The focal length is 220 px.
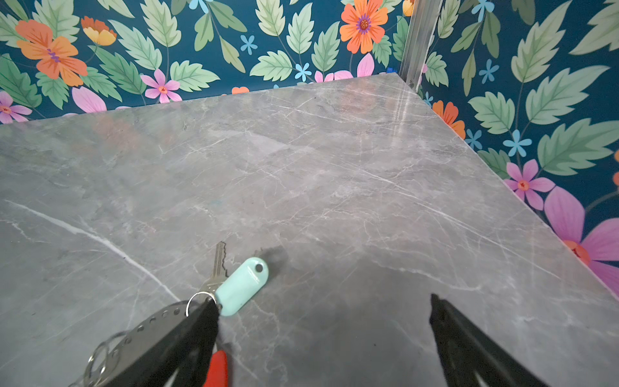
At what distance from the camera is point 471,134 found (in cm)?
34.7

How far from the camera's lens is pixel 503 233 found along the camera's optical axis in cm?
20.0

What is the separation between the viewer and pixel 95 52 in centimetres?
33.8

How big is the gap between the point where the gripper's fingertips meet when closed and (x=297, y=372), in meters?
0.08

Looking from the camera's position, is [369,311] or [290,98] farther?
[290,98]

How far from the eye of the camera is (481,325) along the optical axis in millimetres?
156

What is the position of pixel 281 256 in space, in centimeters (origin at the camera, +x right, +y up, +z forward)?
(-3.8, -5.8, 19.3)

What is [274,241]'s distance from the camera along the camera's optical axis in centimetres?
20.2

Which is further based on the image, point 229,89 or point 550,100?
point 229,89

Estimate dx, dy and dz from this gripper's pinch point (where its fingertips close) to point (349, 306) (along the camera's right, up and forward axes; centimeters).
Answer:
(2.0, -3.5, 7.1)

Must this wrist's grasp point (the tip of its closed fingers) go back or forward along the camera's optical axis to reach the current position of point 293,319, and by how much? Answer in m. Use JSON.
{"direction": "forward", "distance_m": 0.067}

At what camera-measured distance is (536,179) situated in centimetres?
26.4

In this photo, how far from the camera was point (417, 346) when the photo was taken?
0.15 meters

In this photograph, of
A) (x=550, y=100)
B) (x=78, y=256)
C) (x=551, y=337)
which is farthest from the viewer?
(x=550, y=100)

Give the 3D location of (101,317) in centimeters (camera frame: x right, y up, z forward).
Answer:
(-17.0, -9.3, 16.5)

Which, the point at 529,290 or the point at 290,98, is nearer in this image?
the point at 529,290

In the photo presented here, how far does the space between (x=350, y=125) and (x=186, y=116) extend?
0.850ft

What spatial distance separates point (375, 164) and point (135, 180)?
28.6 centimetres

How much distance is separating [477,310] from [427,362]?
0.05 m

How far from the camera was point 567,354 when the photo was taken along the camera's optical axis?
14.3 centimetres

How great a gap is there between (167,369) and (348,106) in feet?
1.12

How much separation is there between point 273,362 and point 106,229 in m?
0.21

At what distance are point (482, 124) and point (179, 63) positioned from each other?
0.50 m

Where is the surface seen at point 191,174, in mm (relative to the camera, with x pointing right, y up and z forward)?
(-159, 14, 260)

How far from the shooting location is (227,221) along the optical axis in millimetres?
218

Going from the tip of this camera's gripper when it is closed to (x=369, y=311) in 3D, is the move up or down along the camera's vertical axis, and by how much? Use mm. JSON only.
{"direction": "down", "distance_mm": 37}

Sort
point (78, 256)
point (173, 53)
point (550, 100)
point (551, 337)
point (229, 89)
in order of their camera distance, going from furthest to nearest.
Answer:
point (229, 89) > point (173, 53) > point (550, 100) > point (78, 256) > point (551, 337)
